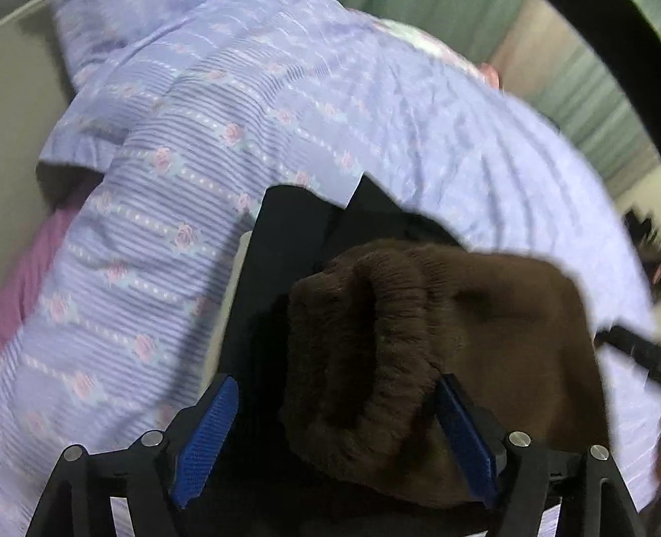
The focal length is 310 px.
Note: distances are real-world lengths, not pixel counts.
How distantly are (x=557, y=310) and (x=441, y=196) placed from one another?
0.949 ft

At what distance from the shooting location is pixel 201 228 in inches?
9.97

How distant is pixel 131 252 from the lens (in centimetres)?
22.0

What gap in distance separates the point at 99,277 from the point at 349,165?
275mm

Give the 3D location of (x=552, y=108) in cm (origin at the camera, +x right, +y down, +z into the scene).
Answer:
(164.2, -126.0, 160.3)

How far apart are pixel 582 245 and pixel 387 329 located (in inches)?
30.47

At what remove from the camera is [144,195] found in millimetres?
224

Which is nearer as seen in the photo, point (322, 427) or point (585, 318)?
point (322, 427)

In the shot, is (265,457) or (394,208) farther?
(394,208)

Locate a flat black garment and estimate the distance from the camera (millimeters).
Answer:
(290, 238), 234 millimeters

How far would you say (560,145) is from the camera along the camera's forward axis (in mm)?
1025

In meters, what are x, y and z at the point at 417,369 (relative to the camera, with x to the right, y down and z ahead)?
(0.033, 0.038, 0.109)

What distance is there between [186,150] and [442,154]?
44.0cm

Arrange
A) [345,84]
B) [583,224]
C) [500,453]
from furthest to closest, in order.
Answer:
[583,224], [345,84], [500,453]

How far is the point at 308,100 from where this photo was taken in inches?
12.43

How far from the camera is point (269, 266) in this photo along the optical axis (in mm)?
220

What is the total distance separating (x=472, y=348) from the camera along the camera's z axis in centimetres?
14.2

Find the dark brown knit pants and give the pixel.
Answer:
(439, 358)

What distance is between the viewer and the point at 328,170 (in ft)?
1.027
